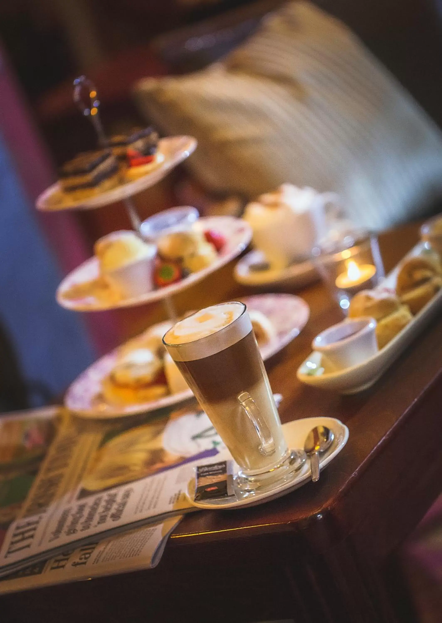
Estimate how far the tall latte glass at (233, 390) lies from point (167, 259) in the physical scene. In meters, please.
The vector from point (167, 259) to the tall latte glass at (233, 390) has a length of 0.306 m.
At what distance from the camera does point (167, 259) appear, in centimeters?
The distance between the lens and point (167, 259) is 113.8 cm.
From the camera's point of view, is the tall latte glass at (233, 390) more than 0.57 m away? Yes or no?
Yes.
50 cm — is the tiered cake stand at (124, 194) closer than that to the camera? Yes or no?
No.
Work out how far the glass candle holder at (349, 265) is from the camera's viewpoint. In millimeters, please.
The estimated depth of the glass candle holder at (349, 265) from the camera is 1116 mm.
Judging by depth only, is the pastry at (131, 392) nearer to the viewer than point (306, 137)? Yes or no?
Yes.
